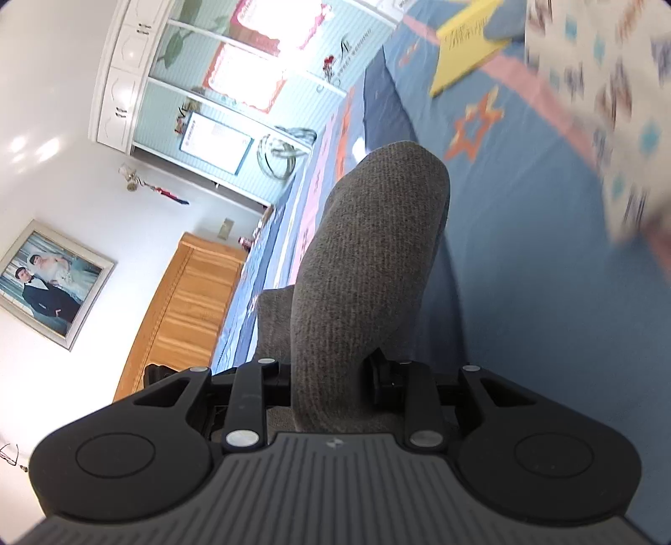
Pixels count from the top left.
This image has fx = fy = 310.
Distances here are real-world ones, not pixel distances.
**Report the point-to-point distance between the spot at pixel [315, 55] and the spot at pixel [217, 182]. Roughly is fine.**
5 ft.

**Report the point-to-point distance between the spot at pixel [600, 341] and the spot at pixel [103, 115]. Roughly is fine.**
12 ft.

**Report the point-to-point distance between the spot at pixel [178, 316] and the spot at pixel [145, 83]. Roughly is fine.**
7 ft.

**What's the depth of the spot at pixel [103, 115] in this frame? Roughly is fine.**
7 ft.

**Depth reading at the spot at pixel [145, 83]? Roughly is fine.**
7 ft.

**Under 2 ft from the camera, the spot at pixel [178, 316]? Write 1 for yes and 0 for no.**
0

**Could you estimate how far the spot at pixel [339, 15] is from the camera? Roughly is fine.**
6 ft.

